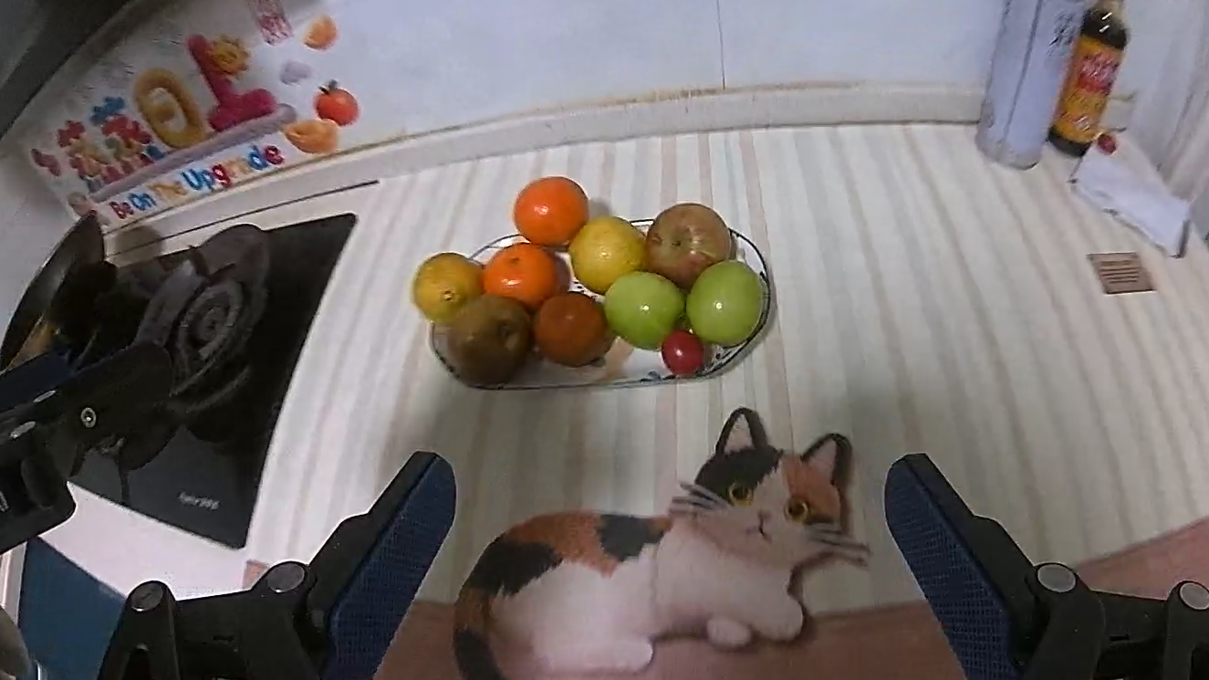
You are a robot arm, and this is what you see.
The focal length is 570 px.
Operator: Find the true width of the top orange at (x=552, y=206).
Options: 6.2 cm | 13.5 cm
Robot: 6.2 cm
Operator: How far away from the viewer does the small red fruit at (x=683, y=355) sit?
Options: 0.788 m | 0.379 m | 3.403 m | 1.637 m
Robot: 0.379 m
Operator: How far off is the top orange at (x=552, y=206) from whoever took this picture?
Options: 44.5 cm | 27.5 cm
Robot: 44.5 cm
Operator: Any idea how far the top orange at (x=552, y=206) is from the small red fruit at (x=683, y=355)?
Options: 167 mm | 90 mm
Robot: 167 mm
